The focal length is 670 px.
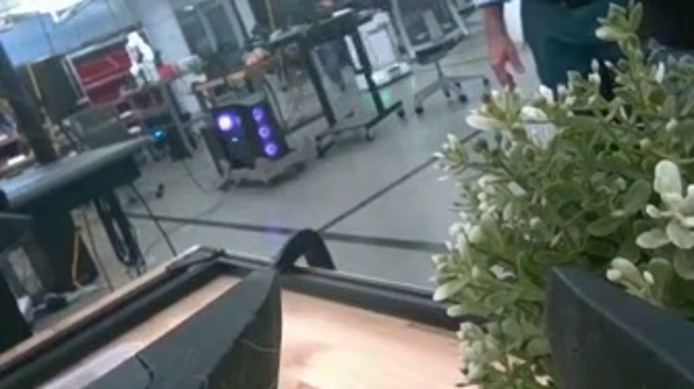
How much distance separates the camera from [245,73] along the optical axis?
17.114 feet

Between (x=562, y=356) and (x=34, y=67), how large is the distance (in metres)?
5.365

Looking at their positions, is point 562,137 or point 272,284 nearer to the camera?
point 272,284

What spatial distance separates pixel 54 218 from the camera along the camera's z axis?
3.935ft

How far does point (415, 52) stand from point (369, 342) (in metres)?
4.850

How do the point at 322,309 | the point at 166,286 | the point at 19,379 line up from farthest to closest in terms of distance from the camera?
the point at 166,286, the point at 19,379, the point at 322,309

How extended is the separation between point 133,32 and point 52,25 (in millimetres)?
564

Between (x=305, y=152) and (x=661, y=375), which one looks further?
(x=305, y=152)

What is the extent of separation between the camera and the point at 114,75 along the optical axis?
5.048m

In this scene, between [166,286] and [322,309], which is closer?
[322,309]

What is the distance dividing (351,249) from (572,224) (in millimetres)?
3018

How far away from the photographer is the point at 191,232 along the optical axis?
14.544 feet

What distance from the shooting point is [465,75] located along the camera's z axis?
17.873 ft

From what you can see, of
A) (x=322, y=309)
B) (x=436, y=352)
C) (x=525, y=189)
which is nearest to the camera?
(x=525, y=189)

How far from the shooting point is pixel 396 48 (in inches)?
205.14

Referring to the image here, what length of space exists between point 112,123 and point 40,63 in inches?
26.57

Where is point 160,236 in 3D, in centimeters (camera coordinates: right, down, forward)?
(-121.3, 27.4, 437.3)

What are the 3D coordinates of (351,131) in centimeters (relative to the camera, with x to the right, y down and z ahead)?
(3.1, -50.4, 533.7)

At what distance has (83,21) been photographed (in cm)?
489.8

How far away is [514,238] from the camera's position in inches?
6.93

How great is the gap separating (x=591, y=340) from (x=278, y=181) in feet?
15.821

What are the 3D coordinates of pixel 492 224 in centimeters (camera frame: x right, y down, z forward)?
(3.9, 0.8, 18.1)

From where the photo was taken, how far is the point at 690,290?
0.146m
